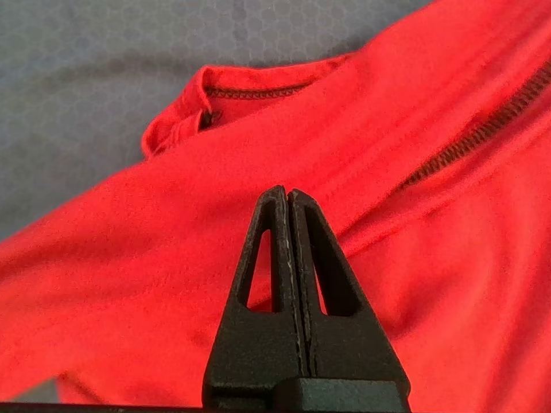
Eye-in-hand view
> Of the two, the spot at (x=283, y=356) and the spot at (x=524, y=200), which is closest to the camera?
spot at (x=283, y=356)
> Does the spot at (x=252, y=20) sit beyond the 7 centimeters mark from the camera?
Yes
> distance from camera to the spot at (x=379, y=49), in centimetres? Digits only.
15.6
> Work out how far the spot at (x=529, y=236) is from the camera's viewpoint. In centimetres, please. Digits only.
16.2
> Range to the spot at (x=88, y=57), in centimetres? Digits only.
14.7
